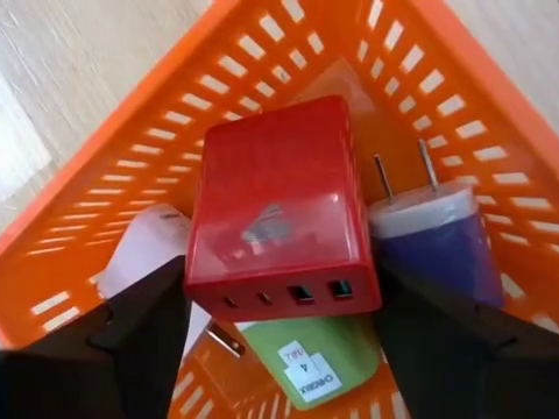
**What depth would a depth sensor at the camera report for the point at column 92, row 336? Give it in mm. Number only.**
59

**For this image, determine the depth of the point at column 59, row 241. Give it in mm. Number only.**
122

**How far into the scene is the point at column 42, row 327, counting from the camera? Give it in mm. Number only.**
118

**Depth to the point at column 89, row 72, please. Give it in mm. Number only.**
154

**Identify whichever of the point at column 362, row 255 and the point at column 525, row 357 lies farther from the camera.**
point at column 362, row 255

**I want to know how far the point at column 59, row 241 is from the point at column 525, row 357. Give it in mm. Number only.**
128

